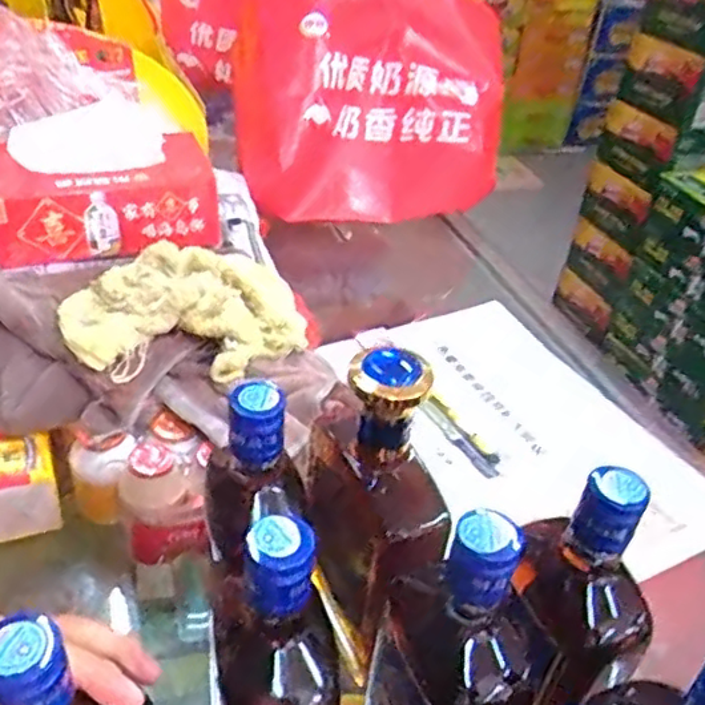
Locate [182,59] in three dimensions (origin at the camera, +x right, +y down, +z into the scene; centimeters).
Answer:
(-28.3, -49.0, 123.8)

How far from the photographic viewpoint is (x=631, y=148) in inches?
89.48

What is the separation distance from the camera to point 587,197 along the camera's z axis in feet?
8.267

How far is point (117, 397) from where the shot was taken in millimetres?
522

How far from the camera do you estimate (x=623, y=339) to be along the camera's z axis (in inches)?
91.73

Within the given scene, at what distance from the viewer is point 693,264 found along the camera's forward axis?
2.008 metres

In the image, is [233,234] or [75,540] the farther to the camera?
[233,234]

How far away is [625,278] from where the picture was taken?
2.282m

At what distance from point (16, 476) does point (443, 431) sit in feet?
1.144

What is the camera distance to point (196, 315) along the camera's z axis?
21.60 inches

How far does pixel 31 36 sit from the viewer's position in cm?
74.9

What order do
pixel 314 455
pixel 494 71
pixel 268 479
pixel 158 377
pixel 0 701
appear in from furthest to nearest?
pixel 494 71 → pixel 158 377 → pixel 314 455 → pixel 268 479 → pixel 0 701

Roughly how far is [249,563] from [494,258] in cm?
77.0

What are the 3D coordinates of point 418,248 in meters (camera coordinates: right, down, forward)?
(0.099, -0.156, 1.112)

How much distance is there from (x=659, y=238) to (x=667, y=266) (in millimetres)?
101

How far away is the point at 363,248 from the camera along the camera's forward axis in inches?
47.36

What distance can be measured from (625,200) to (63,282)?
211.1 centimetres

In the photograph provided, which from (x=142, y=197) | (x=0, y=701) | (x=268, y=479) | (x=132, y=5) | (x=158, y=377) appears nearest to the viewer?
(x=0, y=701)

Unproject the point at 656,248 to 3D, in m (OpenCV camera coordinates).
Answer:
(0.891, -0.306, 2.174)

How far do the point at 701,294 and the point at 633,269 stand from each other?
0.939ft

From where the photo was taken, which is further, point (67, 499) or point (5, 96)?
point (5, 96)

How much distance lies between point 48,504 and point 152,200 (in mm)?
257

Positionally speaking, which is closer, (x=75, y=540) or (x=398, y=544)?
(x=398, y=544)
